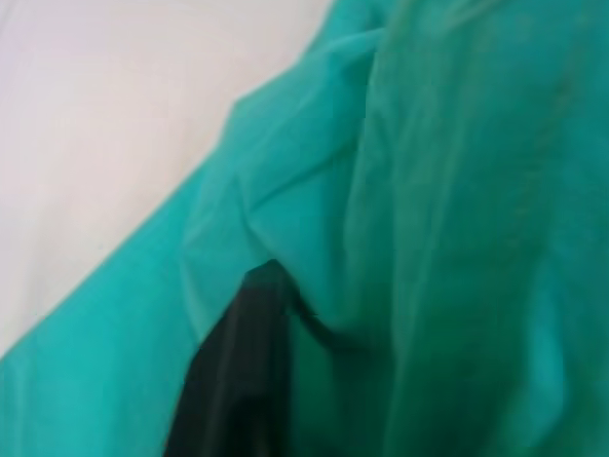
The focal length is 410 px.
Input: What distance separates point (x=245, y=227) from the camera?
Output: Point (x=245, y=227) sits about 4.1 in away.
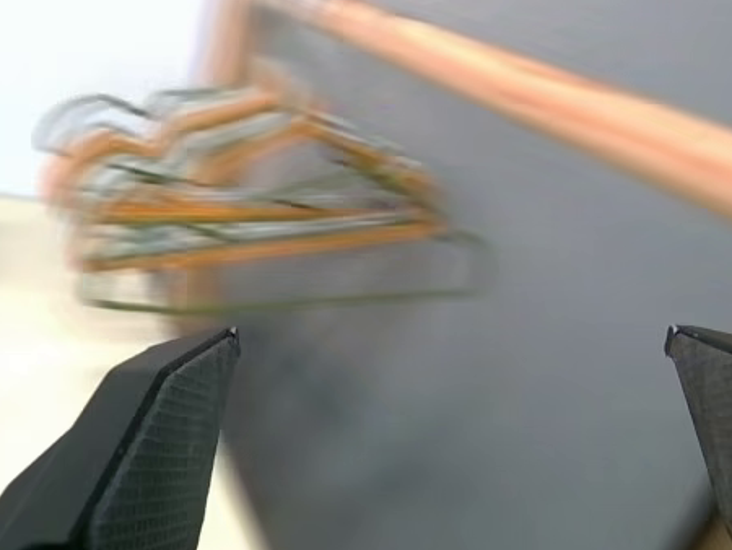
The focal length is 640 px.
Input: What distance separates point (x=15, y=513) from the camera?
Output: Point (x=15, y=513) sits about 2.4 in away.
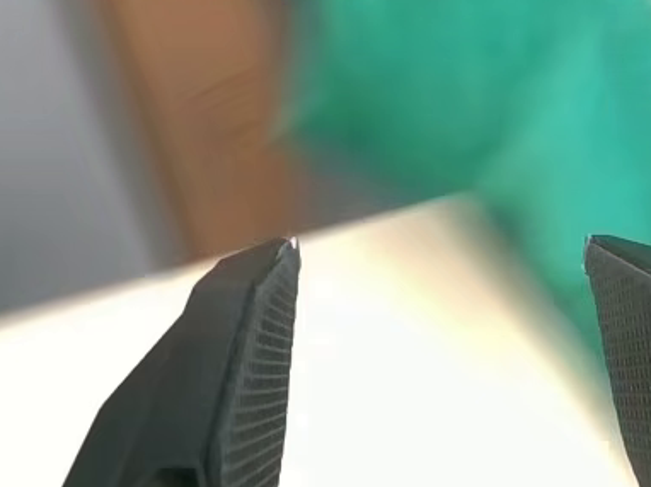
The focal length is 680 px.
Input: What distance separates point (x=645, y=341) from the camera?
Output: Point (x=645, y=341) sits about 3.2 in away.
